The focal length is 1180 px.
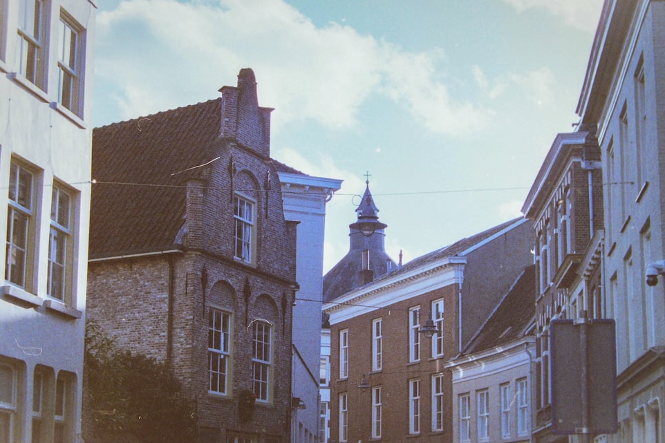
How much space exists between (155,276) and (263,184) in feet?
15.5

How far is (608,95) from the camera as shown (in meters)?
24.9

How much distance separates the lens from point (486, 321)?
47847 mm

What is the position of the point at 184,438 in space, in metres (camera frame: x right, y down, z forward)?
(-3.44, 5.06, 27.50)

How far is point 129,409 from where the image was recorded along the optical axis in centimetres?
2651

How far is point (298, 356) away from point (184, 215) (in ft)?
24.5

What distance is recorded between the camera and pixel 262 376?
31.4m

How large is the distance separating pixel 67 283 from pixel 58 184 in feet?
5.43

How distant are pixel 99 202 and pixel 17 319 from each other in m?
14.8

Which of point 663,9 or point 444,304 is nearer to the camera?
point 663,9

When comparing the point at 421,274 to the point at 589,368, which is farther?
the point at 421,274

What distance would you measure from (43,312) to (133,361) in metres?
9.77

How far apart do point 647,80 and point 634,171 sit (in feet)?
8.67

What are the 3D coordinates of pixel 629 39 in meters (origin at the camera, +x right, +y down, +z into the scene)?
(5.41, -3.33, 21.53)

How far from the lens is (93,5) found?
820 inches

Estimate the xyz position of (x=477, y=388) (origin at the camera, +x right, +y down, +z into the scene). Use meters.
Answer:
(5.46, 6.28, 44.54)

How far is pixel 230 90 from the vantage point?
3104cm

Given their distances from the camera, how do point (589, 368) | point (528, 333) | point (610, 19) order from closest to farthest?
point (589, 368) → point (610, 19) → point (528, 333)

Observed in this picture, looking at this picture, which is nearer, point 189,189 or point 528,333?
point 189,189

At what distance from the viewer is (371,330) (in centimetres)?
5452

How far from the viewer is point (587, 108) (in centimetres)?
2662

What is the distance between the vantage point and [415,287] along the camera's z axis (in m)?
50.6

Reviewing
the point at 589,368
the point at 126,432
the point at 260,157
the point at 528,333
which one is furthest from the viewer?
the point at 528,333
